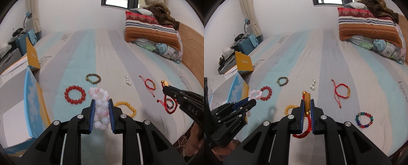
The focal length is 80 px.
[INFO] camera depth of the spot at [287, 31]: 39.9 in
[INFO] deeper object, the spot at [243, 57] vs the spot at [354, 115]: The spot at [243, 57]
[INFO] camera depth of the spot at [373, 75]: 11.8 in
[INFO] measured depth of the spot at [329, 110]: 9.2 in
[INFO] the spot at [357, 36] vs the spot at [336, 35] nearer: The spot at [357, 36]
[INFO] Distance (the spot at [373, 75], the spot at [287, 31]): 48.7 in
